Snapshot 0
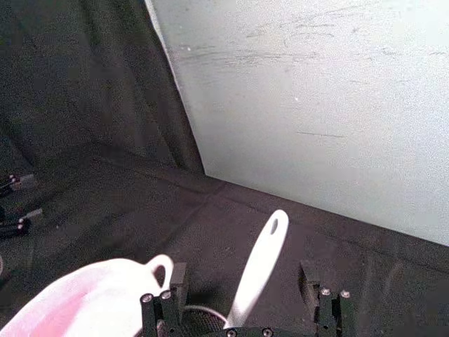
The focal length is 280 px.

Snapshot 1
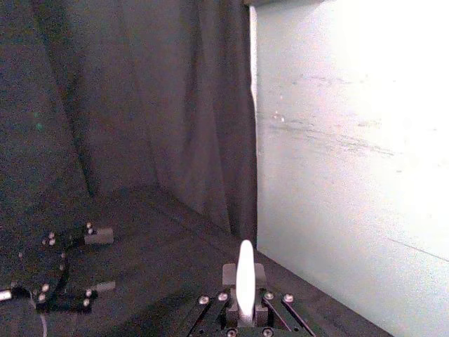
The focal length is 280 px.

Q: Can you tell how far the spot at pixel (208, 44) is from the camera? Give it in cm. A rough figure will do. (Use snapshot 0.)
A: The depth is 75 cm.
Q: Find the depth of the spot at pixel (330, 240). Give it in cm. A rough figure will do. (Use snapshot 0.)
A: 35 cm from the camera.
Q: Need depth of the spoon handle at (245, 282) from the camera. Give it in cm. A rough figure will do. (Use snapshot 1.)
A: It's 14 cm away.
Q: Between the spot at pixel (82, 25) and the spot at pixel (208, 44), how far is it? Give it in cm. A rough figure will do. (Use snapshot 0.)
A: ~35 cm
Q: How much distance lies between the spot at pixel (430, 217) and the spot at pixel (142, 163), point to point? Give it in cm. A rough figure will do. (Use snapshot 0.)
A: I get 67 cm.
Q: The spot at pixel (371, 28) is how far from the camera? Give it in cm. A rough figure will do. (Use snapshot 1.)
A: It's 54 cm away.
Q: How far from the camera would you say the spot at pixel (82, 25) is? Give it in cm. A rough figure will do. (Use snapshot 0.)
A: 75 cm or so.
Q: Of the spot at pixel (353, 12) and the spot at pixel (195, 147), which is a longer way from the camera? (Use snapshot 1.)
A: The spot at pixel (195, 147), it's more distant.
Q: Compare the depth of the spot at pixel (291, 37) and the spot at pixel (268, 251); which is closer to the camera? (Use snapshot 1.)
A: The nearer one is the spot at pixel (291, 37).
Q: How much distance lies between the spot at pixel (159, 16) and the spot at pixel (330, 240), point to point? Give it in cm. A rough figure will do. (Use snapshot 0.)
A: My estimate is 78 cm.
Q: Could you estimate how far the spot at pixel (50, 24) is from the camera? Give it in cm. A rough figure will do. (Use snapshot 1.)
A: Approximately 60 cm.
